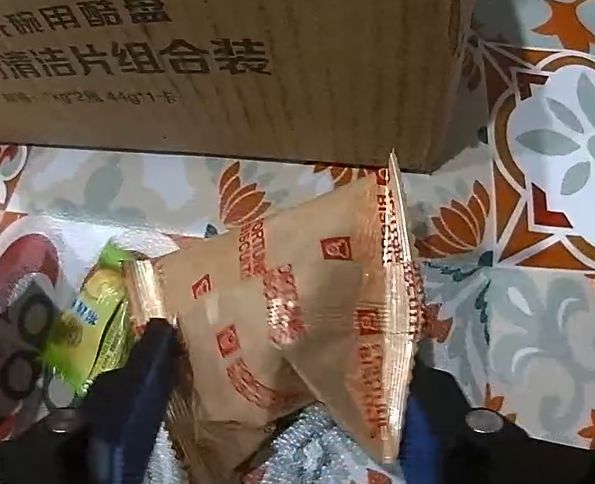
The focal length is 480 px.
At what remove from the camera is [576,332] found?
0.13 metres

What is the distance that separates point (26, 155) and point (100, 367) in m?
0.11

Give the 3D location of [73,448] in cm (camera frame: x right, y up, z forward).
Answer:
(-3.8, -3.7, 7.1)

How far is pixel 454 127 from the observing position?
160 mm

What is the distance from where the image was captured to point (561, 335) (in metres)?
0.13

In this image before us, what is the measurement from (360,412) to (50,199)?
5.60 inches

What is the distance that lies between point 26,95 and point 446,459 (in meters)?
0.16

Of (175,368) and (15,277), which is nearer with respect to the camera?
(175,368)

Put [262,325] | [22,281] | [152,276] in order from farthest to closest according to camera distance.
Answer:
[22,281]
[152,276]
[262,325]

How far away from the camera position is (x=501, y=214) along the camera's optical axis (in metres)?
0.14

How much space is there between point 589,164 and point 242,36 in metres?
0.13

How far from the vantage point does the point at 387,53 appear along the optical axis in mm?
102

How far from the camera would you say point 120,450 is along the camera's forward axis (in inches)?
2.86

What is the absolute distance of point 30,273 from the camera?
0.515 feet

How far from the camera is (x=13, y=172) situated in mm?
178

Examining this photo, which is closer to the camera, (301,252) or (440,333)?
(301,252)

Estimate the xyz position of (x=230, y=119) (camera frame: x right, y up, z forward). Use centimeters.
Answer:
(-2.0, 3.6, 13.8)

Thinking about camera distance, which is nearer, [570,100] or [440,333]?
[440,333]

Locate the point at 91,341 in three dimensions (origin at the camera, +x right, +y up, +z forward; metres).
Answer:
(-0.061, -0.031, 0.131)

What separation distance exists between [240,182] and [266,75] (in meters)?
0.05

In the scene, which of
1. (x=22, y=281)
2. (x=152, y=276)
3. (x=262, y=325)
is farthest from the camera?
(x=22, y=281)

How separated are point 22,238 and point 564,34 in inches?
9.46

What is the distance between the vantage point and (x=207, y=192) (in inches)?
6.34
